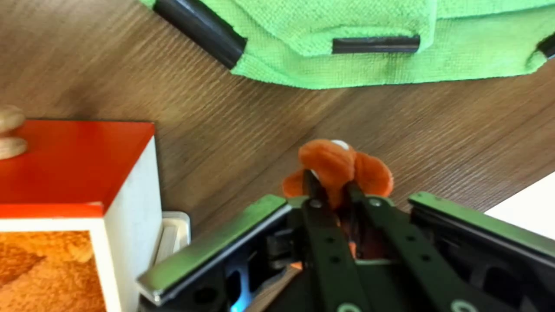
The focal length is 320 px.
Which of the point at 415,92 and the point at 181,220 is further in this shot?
the point at 181,220

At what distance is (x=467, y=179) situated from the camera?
0.244 m

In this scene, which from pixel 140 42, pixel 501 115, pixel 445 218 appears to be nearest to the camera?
pixel 445 218

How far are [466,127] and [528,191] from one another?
0.093 meters

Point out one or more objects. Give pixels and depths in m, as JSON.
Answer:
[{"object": "drawer", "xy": [73, 167], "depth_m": 0.139}]

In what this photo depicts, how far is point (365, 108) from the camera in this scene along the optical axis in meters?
0.207

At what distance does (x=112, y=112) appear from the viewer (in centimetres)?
19.2

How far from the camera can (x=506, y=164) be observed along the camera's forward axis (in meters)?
0.240

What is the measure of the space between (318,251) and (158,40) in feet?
0.477

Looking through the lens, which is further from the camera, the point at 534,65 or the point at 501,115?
the point at 501,115

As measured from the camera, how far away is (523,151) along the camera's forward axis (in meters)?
0.236

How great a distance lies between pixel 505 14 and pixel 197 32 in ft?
0.563

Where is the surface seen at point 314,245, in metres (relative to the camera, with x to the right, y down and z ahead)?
(0.011, 0.026, 0.094)

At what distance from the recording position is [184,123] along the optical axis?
199 mm

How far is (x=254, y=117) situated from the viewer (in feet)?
0.663

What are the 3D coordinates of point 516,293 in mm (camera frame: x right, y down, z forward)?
(74, 43, 99)

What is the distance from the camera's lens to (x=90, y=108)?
189 mm

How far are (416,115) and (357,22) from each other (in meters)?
0.080
